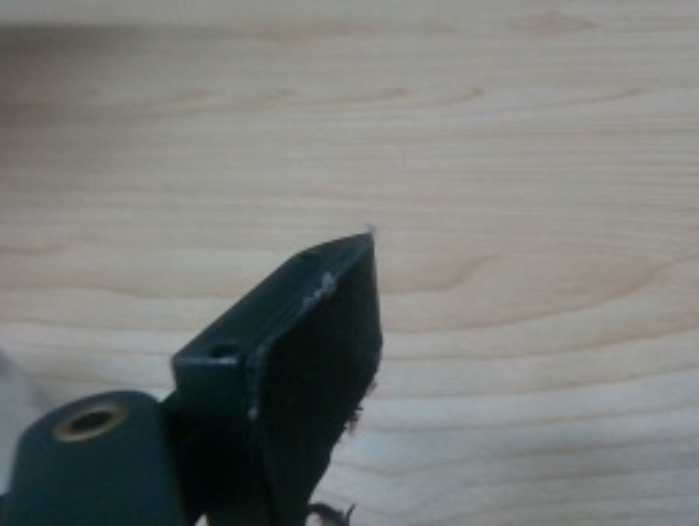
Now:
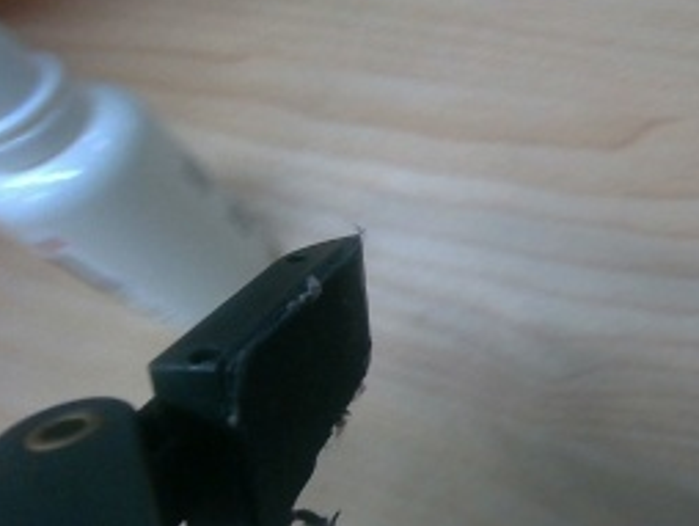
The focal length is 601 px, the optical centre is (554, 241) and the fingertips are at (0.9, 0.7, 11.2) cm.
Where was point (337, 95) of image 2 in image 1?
[168, 272]
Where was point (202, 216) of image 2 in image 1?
[2, 399]
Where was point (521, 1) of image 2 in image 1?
[351, 172]
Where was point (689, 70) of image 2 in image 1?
[506, 214]
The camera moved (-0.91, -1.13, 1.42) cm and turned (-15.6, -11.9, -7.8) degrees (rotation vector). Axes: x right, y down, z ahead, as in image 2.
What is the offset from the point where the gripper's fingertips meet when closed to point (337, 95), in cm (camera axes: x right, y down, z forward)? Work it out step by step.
Match in image 1: (168, 272)
Lens distortion: small
Corrected for the turn = (168, 272) rotated by (15.6, 11.9, 7.8) degrees = (327, 70)
Parallax in y = 70 − 95 = -25 px
Pixels from centre = 70 − 241 = -171 px
Depth = (focal length × move down − pixels from centre × move ahead) / parallax = (601 × (-1.13) − (-171) × 1.42) / (-25) = (-679.13 − (-242.82)) / (-25) = -436.31 / (-25) = 17.5 cm
Right of the camera = (x − centre x) × depth / focal length = (337 − 554) × 17.5 / 601 = -6.3 cm
Down from the camera = (y − centre y) × depth / focal length = (95 − 241) × 17.5 / 601 = -4.3 cm
Offset = (right, down, depth) − fingertips = (-6.3, -4.3, 17.5) − (0.9, 0.7, 11.2) = (-7.2, -5.0, 6.3) cm
Would the fingertips close on that exact spot? no
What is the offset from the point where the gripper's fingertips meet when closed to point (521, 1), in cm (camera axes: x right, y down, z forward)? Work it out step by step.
Match in image 1: (351, 172)
Lens distortion: small
Corrected for the turn = (351, 172) rotated by (15.6, 11.9, 7.8) degrees = (496, -16)
Parallax in x = 496 − 521 = -25 px
Pixels from centre = 496 − 554 = -58 px
Depth = (focal length × move right − pixels from centre × move ahead) / parallax = (601 × (-0.91) − (-58) × 1.42) / (-25) = (-546.91 − (-82.36)) / (-25) = -464.55 / (-25) = 18.6 cm
Right of the camera = (x − centre x) × depth / focal length = (521 − 554) × 18.6 / 601 = -1.0 cm
Down from the camera = (y − centre y) × depth / focal length = (1 − 241) × 18.6 / 601 = -7.4 cm
Offset = (right, down, depth) − fingertips = (-1.0, -7.4, 18.6) − (0.9, 0.7, 11.2) = (-1.9, -8.1, 7.4) cm
Would the fingertips close on that exact spot? no
